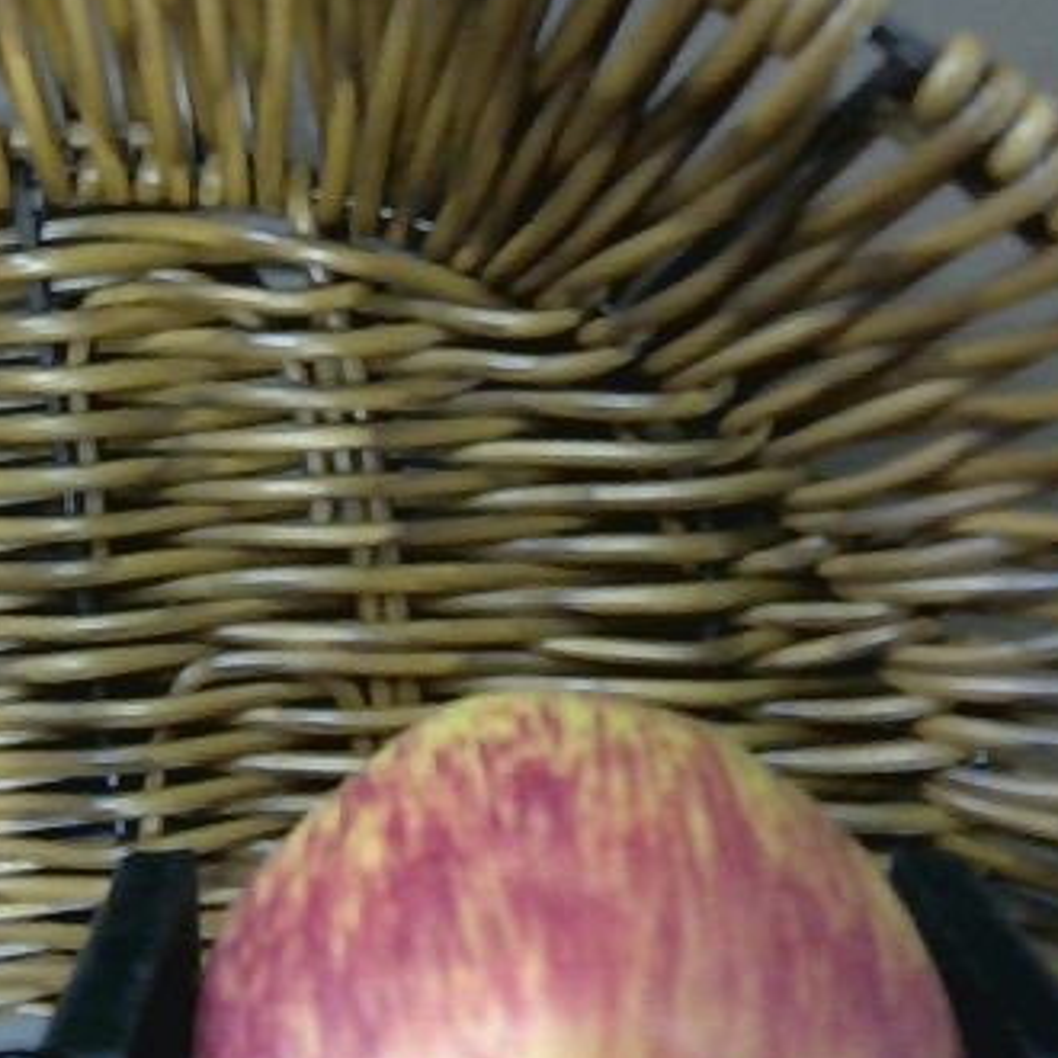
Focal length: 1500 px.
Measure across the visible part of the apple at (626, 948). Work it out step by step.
Real size: about 5.9 cm
Edge pixels: (213, 948), (924, 948)
Size in pixels = 924 - 213 = 711 px
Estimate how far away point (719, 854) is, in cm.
11.8
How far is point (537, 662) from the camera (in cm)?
19.6
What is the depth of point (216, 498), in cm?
19.5
